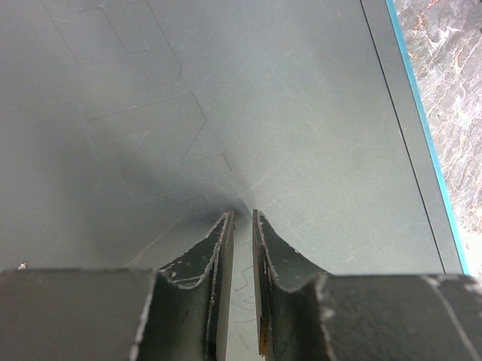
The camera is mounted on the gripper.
how far do the fingers have to go forward to get to the teal strip
(in centimetres)
9.1 cm.
left or right for the teal strip
Right.
